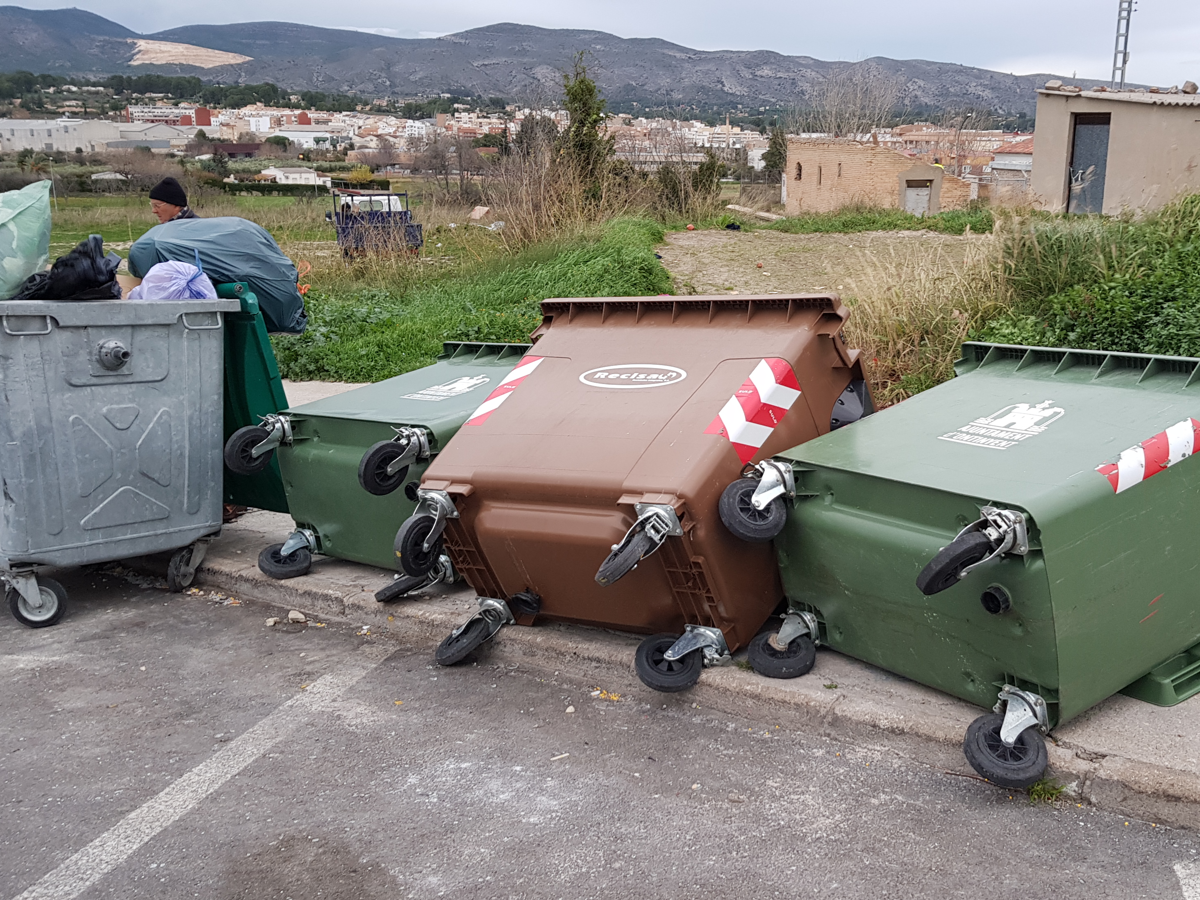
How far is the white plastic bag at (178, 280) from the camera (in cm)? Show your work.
Endpoints: (128, 295), (216, 293)
Physical size ≈ 40.4 cm
Size in pixels = √((216 - 128)² + (295 - 293)²) = 88 px
Focal length ≈ 1060 px
Depth = focal length × physical size / size in pixels = 1060 × 40.4 / 88 = 486.6 cm
